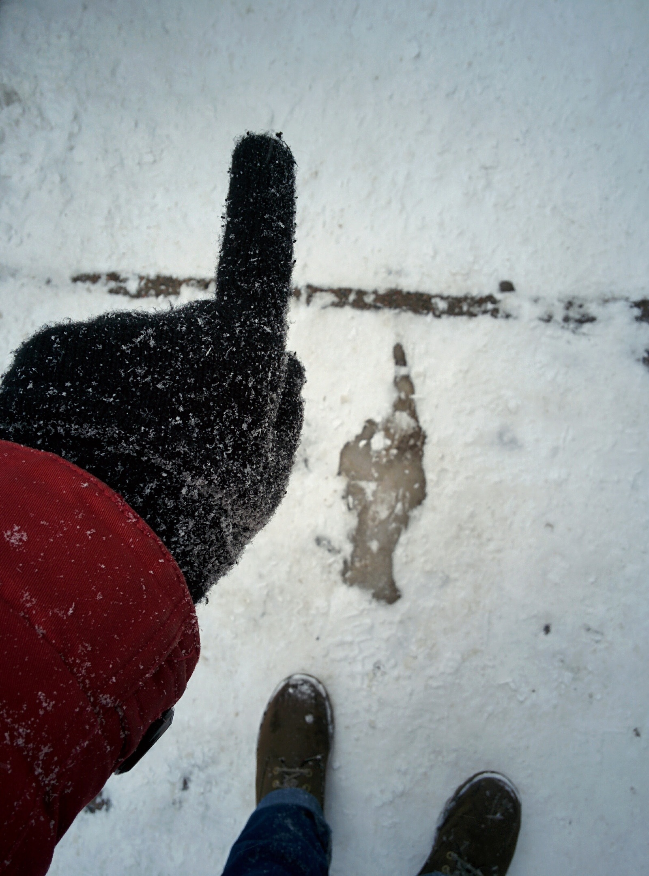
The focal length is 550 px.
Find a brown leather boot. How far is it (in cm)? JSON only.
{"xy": [295, 737], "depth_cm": 78.9}
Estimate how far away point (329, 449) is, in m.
0.810
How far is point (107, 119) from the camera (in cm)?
87.4
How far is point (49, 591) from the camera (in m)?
0.391
